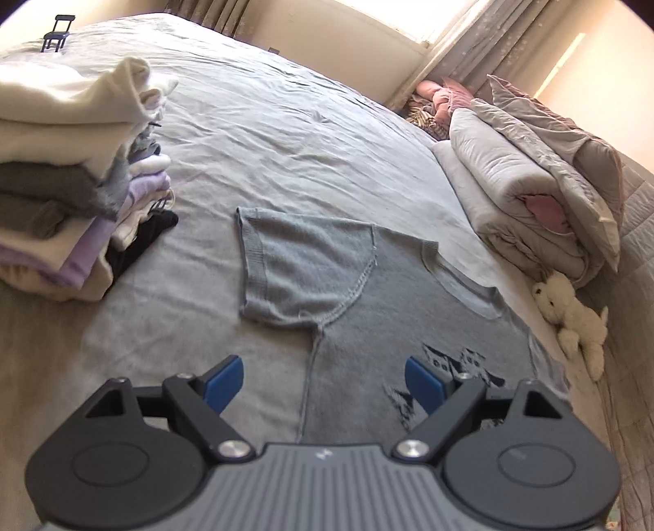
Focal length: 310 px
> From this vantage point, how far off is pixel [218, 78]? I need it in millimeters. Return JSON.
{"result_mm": 570}
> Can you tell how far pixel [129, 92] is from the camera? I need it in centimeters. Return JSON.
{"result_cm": 10.3}
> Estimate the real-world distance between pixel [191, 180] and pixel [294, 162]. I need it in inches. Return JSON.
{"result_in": 7.7}
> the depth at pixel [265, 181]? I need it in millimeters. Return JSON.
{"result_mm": 381}
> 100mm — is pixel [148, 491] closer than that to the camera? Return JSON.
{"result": true}
